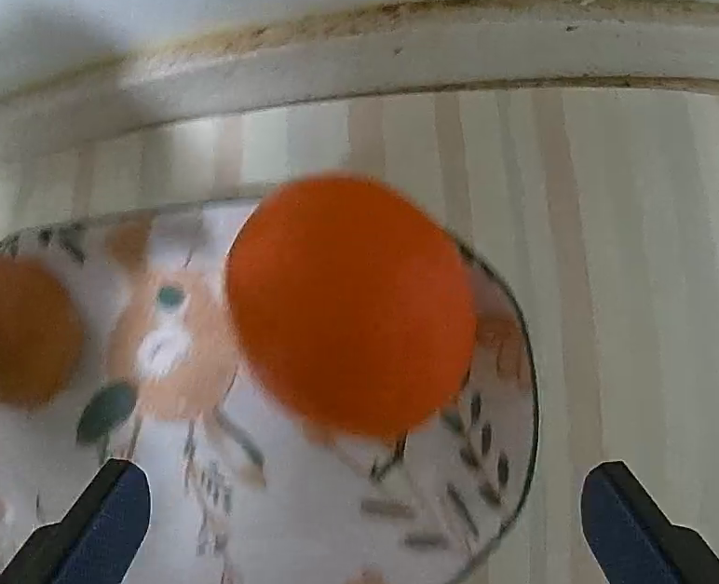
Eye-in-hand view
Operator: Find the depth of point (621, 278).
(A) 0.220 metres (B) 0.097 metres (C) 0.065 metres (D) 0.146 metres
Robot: A
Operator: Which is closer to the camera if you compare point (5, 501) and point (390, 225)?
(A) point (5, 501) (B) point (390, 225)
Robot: B
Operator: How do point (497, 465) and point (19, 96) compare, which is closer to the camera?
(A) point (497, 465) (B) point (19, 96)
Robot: A
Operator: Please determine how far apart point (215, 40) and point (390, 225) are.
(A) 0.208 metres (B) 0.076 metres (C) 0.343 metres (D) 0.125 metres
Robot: D
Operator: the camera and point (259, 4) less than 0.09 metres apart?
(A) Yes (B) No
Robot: B
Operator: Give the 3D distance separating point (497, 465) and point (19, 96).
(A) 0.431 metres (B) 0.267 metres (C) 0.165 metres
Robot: B
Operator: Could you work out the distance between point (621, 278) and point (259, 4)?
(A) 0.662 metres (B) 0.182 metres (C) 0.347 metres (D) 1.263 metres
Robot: B
